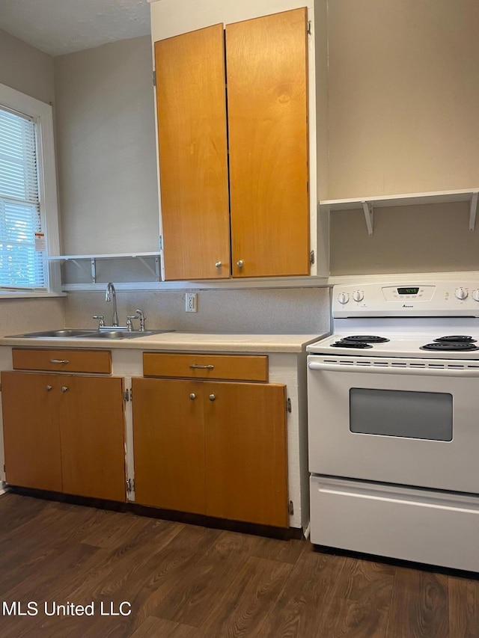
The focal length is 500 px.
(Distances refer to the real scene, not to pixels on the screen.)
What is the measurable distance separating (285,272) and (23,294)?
1628mm

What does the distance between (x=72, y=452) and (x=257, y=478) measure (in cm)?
100

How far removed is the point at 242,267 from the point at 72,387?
1.05 metres

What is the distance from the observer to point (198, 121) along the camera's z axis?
2418 mm

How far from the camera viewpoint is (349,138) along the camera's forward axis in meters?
2.51

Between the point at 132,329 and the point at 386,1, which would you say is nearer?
the point at 386,1

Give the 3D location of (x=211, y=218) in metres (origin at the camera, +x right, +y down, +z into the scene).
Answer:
(-0.14, -0.49, 2.43)

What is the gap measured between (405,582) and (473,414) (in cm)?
67

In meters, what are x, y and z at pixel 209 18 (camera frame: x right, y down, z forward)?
(-0.14, -1.44, 2.37)

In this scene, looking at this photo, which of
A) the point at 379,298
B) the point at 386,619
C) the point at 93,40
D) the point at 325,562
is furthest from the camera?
the point at 93,40

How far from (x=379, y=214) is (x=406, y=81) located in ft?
2.08

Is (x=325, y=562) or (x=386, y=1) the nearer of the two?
(x=325, y=562)

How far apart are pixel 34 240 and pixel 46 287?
0.30 metres

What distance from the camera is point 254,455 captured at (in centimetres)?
217

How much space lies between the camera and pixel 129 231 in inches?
120

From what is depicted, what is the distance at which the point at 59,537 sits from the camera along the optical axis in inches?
88.8

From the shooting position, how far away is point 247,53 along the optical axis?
2.30 meters

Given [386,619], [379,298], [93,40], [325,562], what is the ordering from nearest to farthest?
[386,619], [325,562], [379,298], [93,40]

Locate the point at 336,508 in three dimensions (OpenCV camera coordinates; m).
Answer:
(0.39, 0.76, 2.00)

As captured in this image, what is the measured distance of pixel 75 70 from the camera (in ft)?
10.2

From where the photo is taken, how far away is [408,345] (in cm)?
203

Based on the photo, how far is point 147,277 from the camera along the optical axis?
9.78 feet
